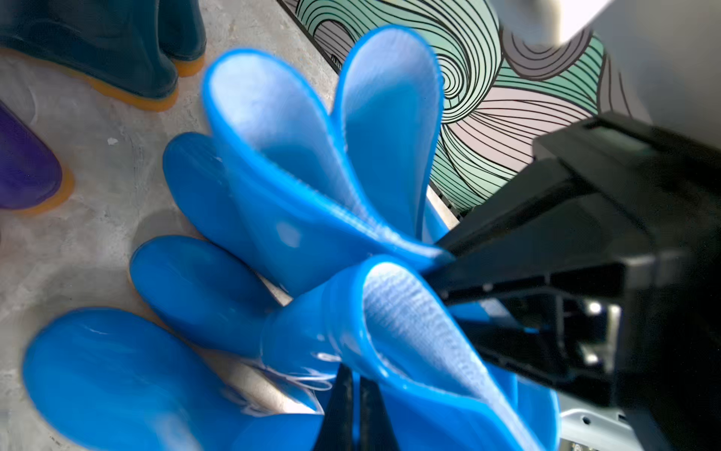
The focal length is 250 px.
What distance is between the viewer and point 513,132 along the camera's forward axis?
437mm

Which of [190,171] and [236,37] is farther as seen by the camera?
[236,37]

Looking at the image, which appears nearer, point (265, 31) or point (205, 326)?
point (205, 326)

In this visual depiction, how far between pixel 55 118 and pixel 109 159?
0.179ft

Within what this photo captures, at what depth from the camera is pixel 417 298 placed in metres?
0.079

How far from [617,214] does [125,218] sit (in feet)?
1.194

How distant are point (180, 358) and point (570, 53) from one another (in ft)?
1.803

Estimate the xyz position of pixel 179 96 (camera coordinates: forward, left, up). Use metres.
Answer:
(0.311, 0.217, 0.154)

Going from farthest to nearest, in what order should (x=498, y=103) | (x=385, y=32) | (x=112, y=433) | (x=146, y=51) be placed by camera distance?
(x=498, y=103)
(x=146, y=51)
(x=112, y=433)
(x=385, y=32)

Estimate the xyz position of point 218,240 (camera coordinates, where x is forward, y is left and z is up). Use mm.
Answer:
(259, 141, -10)

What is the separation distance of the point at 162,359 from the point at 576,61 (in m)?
0.560

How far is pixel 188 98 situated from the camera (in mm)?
314

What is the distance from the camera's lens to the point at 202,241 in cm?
25.6

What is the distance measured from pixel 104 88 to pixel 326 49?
37.6 centimetres

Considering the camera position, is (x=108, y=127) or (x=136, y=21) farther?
(x=108, y=127)

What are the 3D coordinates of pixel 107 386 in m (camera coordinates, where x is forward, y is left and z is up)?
(0.188, 0.186, -0.109)

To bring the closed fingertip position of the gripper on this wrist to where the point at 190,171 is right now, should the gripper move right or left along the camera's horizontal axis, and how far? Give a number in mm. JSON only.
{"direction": "left", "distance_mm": 166}

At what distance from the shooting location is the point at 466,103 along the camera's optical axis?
44.4 centimetres

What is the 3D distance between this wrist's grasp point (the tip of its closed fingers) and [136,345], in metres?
0.219

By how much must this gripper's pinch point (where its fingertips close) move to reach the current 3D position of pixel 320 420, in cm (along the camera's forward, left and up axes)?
(9.5, 2.7, -8.4)

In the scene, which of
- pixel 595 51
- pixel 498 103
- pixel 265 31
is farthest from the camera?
pixel 498 103

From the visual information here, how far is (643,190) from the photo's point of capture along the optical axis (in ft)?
0.230

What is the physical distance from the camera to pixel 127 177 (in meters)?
0.268

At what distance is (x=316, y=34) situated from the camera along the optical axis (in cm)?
49.9

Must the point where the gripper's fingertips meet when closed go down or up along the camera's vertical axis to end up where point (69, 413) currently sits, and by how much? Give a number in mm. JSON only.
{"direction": "down", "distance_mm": 70}

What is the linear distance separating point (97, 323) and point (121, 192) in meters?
0.126

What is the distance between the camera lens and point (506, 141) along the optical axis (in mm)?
455
